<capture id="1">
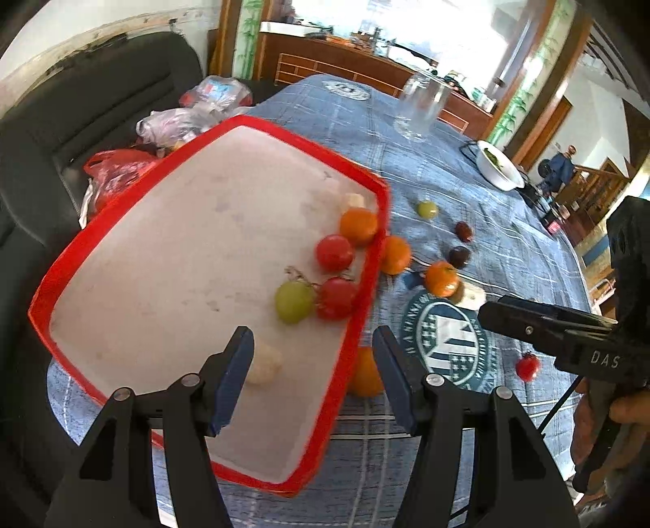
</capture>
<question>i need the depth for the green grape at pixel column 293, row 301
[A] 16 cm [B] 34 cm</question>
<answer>[A] 16 cm</answer>
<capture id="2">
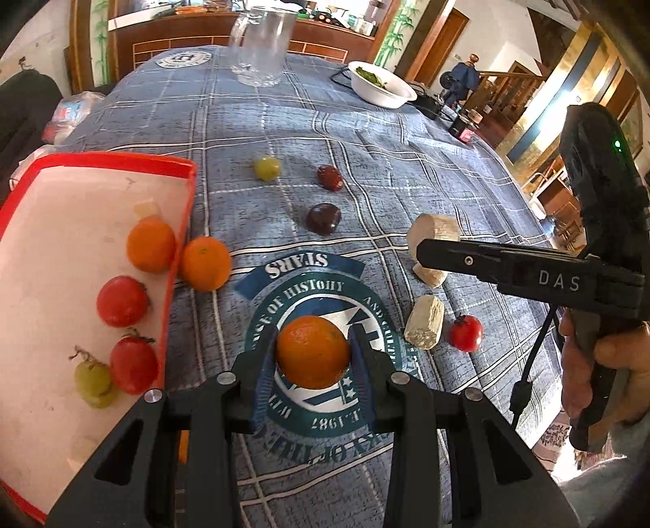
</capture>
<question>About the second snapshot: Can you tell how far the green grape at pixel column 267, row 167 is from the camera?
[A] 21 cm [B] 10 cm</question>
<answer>[A] 21 cm</answer>
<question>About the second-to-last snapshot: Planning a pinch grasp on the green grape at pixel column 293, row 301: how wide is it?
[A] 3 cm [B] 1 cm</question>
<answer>[A] 3 cm</answer>
